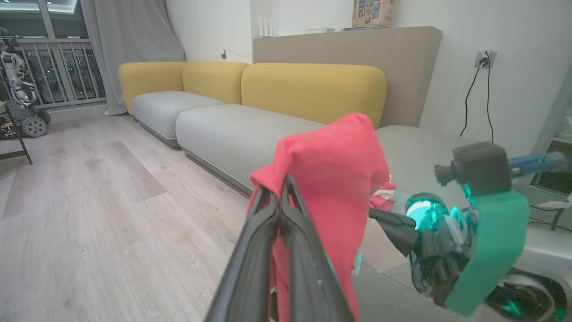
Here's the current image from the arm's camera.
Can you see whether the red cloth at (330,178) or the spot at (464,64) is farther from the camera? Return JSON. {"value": "spot at (464,64)"}
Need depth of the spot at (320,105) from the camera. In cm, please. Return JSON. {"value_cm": 136.8}
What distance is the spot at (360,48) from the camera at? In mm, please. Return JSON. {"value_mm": 1392}
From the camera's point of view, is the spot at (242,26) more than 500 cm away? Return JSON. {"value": false}
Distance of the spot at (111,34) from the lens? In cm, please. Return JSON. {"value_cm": 258.7}
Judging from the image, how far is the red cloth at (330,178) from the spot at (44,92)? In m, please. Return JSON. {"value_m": 3.842}
